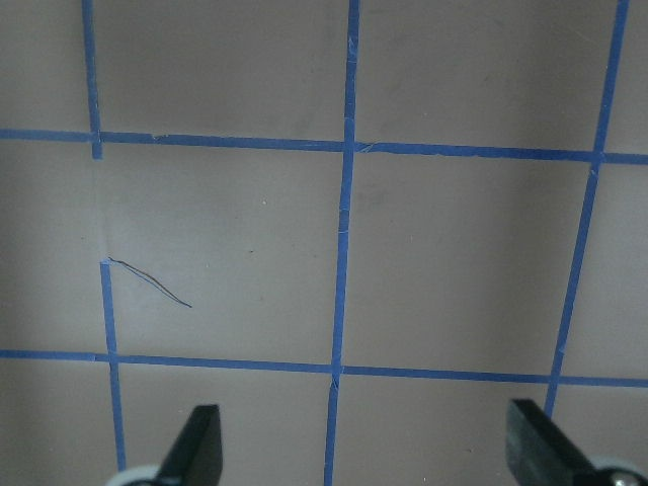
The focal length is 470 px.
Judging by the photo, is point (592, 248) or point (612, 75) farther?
point (592, 248)

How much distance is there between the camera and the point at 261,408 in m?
0.530

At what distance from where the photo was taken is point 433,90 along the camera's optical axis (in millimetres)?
439

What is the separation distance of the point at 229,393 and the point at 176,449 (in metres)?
0.430

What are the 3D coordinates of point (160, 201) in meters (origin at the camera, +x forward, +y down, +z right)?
(0.473, -0.041, -0.166)

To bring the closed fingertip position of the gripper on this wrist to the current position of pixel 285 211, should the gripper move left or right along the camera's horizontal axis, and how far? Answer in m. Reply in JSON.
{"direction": "left", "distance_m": 0.053}

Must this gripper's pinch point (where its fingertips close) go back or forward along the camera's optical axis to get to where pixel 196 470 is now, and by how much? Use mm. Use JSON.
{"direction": "back", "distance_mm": 41}

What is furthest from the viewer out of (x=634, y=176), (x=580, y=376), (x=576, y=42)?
(x=580, y=376)

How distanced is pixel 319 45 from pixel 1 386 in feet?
1.674

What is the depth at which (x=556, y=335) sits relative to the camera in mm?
499

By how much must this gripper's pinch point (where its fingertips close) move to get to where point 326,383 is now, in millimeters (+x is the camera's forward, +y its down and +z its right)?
(360, 97, -11)

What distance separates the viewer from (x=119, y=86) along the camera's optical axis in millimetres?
445

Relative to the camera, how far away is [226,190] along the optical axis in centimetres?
46.8

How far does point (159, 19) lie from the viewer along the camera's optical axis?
42.9 centimetres

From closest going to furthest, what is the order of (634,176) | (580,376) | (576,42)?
(576,42)
(634,176)
(580,376)

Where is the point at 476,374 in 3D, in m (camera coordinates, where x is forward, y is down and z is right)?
(0.513, 0.143, 0.164)

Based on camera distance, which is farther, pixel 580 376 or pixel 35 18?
pixel 580 376

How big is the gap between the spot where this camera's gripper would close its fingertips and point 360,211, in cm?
32.4

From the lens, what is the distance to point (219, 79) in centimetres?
44.1

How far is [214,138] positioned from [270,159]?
58 millimetres

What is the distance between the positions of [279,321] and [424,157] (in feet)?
0.741

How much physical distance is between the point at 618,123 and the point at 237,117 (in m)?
0.360

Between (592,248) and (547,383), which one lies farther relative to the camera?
(547,383)

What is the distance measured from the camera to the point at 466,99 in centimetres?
44.1

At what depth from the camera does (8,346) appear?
519mm

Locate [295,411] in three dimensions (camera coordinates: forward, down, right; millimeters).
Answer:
(531, 190, -35)

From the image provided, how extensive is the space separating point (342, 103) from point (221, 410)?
0.359m
